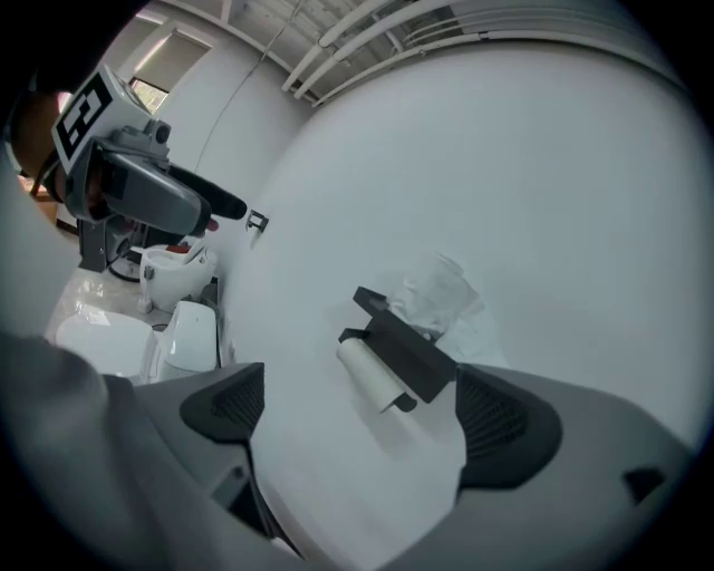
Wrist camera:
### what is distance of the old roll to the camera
The camera is 196 mm from the old roll.

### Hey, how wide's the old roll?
Maybe 43 mm.

